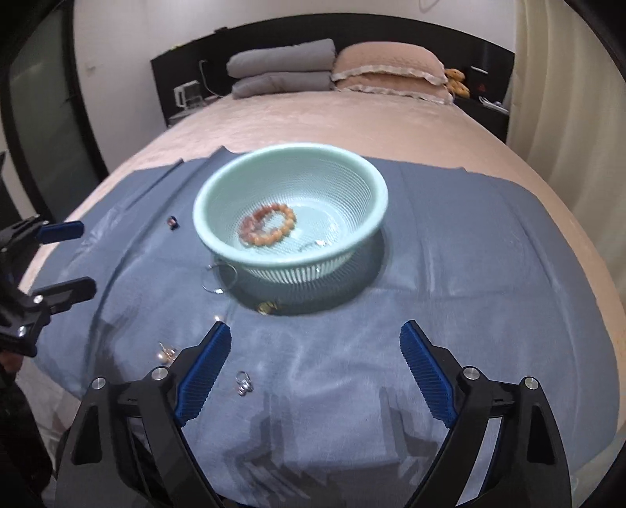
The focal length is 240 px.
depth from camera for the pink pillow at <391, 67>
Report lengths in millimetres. 880 mm
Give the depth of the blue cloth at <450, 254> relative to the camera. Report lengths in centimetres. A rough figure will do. 25 cm
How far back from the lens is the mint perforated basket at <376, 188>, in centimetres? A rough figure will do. 23 cm
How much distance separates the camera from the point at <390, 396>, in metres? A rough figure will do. 0.16 m
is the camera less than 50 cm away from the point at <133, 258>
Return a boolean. true
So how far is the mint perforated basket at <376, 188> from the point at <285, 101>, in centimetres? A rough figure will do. 90 cm
